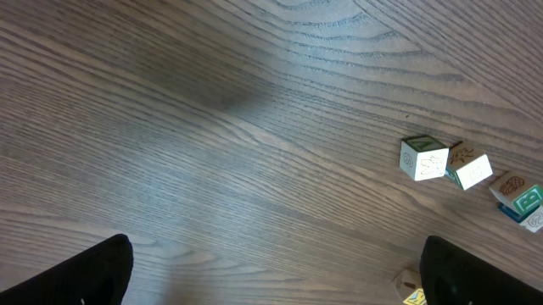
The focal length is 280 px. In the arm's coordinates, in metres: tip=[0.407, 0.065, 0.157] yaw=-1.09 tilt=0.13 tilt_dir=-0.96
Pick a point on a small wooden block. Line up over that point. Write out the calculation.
Small wooden block: pixel (515, 191)
Where the gripper would land: (249, 113)
Offset right in the image ≈ 0.277 m
Offset up in the image ≈ -0.086 m
Image right, in the arm's axes = (cos(yaw), sin(yaw)) = (cos(-1.09), sin(-1.09)) = (0.462, -0.887)
Image up, in the arm's axes = (-sin(yaw), cos(yaw)) = (0.887, 0.462)
Move = offset right × image right + offset up × image up = 0.277 × (0.462, -0.887) + (-0.086) × (0.887, 0.462) = (0.052, -0.285) m
Goal = tip + move = (0.407, 0.065) + (0.052, -0.285) = (0.459, -0.220) m
Length of the move = √(0.052² + (-0.285)²) = 0.290 m
Already lined up (within 0.02 m)? 0.290 ≥ 0.02, so no
